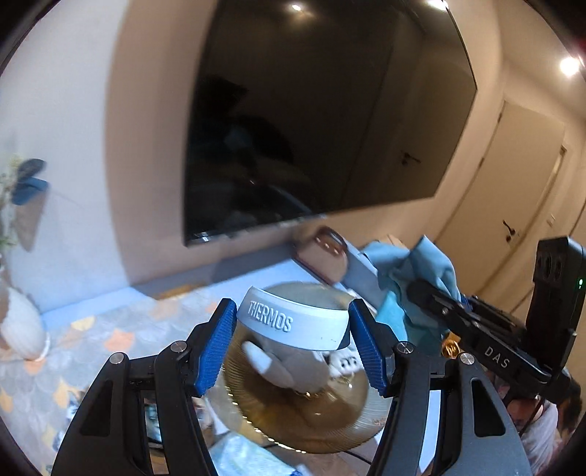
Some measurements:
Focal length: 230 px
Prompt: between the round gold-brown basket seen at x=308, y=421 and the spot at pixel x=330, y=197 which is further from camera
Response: spot at pixel x=330, y=197

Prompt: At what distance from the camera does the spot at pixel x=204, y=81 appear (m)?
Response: 0.144

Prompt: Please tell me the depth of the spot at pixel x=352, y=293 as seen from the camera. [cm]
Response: 46.2

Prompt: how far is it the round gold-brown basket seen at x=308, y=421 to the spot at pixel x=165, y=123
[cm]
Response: 44.1

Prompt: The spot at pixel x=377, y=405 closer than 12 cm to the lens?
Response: no

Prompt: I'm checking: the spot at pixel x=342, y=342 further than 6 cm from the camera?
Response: yes

